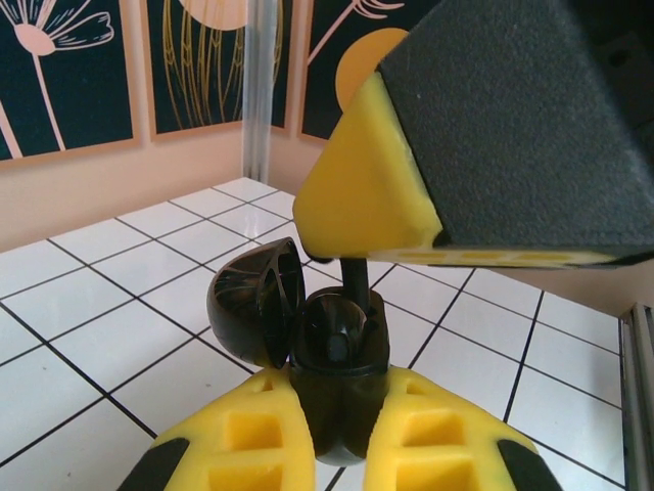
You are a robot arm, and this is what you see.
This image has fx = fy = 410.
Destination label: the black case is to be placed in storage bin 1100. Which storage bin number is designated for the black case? The black case is designated for storage bin 1100.
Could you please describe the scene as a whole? Yellow gripper fingers hold a glossy black case with its lid open, while another yellow and dark grey gripper part reaches in from above. Beneath them is a white tiled surface with dark grid lines. Botanical pictures on dark backgrounds hang on the pale wall behind.
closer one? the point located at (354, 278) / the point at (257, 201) The point located at (354, 278).
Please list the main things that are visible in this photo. Yellow gripper fingers, a glossy black open case, white tiles, botanical wall pictures
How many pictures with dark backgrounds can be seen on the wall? There are three pictures with dark backgrounds on the wall.
